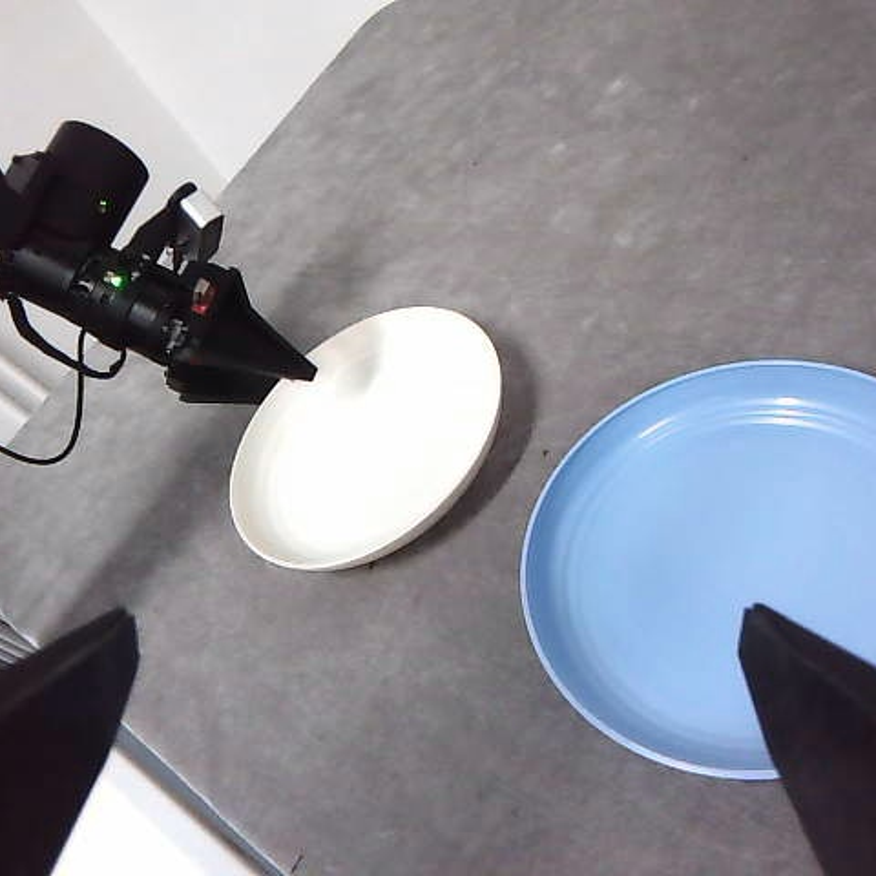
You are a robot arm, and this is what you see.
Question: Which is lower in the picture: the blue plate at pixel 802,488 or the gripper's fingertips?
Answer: the gripper's fingertips

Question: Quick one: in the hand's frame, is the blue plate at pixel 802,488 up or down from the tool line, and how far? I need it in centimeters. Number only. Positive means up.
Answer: -8.8

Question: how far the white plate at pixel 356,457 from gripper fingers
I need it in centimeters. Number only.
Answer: 40.9

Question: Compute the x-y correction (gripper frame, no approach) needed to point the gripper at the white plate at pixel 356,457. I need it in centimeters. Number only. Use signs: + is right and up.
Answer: -5.3, -13.2

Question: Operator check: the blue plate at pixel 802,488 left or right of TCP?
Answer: right

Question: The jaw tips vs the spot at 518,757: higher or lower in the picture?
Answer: higher

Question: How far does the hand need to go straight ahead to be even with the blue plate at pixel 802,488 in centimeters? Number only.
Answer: 24.1

